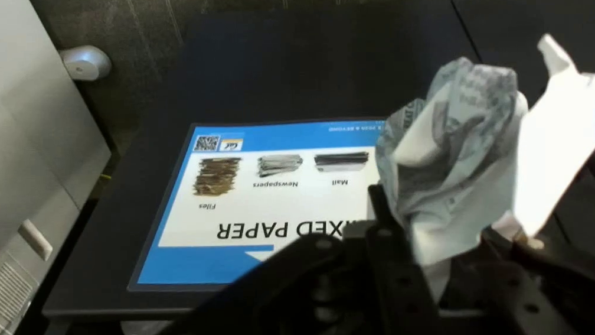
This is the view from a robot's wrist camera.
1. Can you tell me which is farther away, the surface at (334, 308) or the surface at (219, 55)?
Looking at the surface at (334, 308) and the surface at (219, 55), the one further back is the surface at (219, 55).
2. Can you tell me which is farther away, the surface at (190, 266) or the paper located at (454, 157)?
Looking at the surface at (190, 266) and the paper located at (454, 157), the one further back is the surface at (190, 266).
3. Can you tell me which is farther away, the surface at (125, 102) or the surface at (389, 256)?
Looking at the surface at (125, 102) and the surface at (389, 256), the one further back is the surface at (125, 102).
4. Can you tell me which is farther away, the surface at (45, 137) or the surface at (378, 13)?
Looking at the surface at (45, 137) and the surface at (378, 13), the one further back is the surface at (45, 137).
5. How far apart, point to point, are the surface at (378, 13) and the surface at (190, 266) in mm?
In the real scene, the surface at (378, 13) and the surface at (190, 266) are separated by 553 mm, point to point.
